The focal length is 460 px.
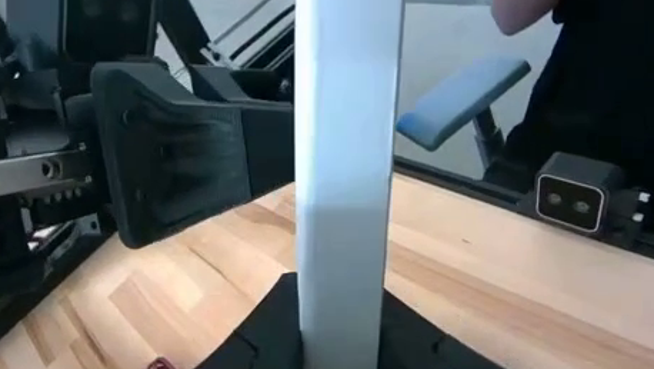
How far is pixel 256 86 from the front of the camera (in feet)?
0.776

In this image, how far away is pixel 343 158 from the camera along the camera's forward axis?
66mm

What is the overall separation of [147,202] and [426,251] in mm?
290

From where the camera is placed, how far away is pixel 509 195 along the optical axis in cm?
40.0

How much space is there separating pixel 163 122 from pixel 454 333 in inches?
10.56

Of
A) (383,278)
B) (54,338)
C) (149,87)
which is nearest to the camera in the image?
(383,278)

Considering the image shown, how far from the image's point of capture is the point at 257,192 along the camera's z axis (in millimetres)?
144

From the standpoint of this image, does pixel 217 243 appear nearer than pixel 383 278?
No

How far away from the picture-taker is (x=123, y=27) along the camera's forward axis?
0.178 metres

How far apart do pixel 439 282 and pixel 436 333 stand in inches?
11.97

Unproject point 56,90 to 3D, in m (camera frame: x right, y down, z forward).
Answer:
(-0.090, -0.031, 0.147)

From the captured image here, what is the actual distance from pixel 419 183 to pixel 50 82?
34.8cm

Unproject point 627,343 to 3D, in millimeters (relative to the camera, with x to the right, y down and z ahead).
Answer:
(185, 99, 298)

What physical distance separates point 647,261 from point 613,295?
36mm

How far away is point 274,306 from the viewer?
0.084 metres

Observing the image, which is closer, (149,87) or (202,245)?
(149,87)

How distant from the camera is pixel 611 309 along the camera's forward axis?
315mm

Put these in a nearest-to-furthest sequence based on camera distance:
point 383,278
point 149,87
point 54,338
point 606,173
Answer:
point 383,278 → point 149,87 → point 606,173 → point 54,338

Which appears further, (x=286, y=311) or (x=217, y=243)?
(x=217, y=243)

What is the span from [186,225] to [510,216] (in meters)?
0.309

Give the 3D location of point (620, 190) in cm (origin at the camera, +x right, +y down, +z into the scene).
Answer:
(19.1, 0.5, 32.0)

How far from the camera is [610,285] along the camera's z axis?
326 mm

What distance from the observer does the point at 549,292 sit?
33.5cm
